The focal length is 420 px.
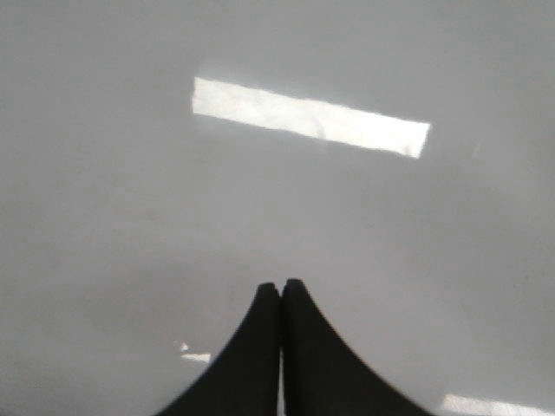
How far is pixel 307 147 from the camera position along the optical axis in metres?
0.211

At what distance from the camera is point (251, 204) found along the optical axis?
0.661 ft

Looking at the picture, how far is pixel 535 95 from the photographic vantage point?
229 mm

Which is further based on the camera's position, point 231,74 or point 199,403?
point 231,74

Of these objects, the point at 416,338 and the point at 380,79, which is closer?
the point at 416,338

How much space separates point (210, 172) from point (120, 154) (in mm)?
43

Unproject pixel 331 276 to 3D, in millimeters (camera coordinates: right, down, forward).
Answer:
(24, 36, 199)

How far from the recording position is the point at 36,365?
175mm

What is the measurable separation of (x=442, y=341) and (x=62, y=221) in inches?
7.11

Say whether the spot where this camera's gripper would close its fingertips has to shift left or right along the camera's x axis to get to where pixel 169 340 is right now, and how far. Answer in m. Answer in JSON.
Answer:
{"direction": "left", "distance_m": 0.049}

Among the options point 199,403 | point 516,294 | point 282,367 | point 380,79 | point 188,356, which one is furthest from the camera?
point 380,79

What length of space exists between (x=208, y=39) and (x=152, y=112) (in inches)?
1.94

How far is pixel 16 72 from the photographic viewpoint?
0.209 metres

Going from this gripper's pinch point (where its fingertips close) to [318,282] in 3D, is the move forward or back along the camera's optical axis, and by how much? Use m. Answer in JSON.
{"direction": "forward", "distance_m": 0.080}

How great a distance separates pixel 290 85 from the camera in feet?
0.718

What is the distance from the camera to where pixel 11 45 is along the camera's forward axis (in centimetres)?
21.2

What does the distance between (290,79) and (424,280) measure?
0.120 m

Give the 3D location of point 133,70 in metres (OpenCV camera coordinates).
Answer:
(-0.073, -0.064, 0.213)

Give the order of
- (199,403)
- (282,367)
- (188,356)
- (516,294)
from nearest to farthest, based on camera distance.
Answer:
(199,403) → (282,367) → (188,356) → (516,294)

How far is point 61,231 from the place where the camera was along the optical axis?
0.191 meters

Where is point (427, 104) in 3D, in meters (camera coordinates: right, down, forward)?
(0.076, -0.049, 0.223)

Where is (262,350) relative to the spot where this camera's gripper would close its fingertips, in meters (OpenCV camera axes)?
(-0.004, -0.003, -0.037)

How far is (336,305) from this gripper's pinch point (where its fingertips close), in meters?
0.084

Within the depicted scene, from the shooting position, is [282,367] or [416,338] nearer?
[282,367]

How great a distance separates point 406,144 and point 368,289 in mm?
76

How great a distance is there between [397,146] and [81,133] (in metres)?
0.155

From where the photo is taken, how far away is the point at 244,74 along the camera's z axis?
218 millimetres
